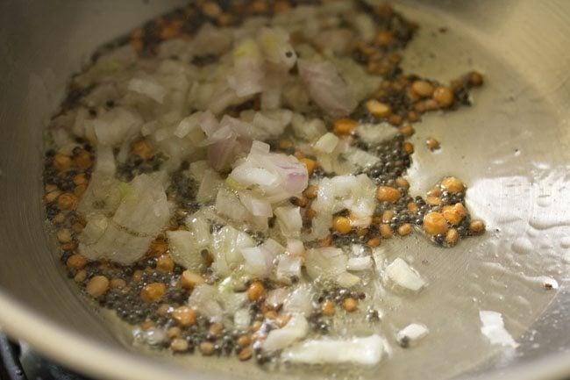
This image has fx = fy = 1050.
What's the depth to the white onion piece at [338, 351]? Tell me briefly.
About 26.3 centimeters.
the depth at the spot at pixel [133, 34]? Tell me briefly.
It's about 34.1 centimeters away.
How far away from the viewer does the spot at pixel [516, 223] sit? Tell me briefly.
The spot at pixel [516, 223] sits about 29.7 centimeters away.
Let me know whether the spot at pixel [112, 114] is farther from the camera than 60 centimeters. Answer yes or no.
No.
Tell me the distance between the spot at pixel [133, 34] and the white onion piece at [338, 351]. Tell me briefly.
Somewhere around 13.5 centimeters.
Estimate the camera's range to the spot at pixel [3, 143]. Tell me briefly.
Roughly 29.9 centimeters.
